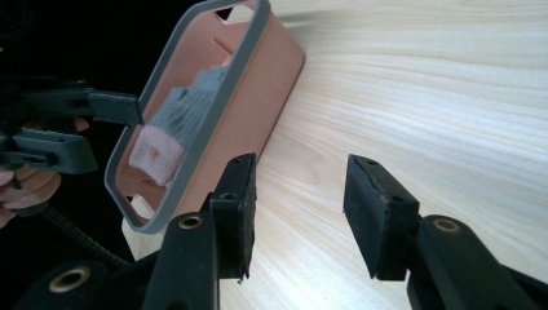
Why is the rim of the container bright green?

It isn't green; the rim is grey.

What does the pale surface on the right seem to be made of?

It seems to be made of light wood, or something with a wood-grain finish.

How distant is the grey knit cloth at (188, 109) from the surface at (166, 163)? (in millimetres) Leave out the unit.

71

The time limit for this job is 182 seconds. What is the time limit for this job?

182 seconds

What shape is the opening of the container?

It is a long rectangle with rounded corners.

Which lies at a shorter distance from the camera: the bin at (264, 84) or the surface at (427, 107)?

surface at (427, 107)

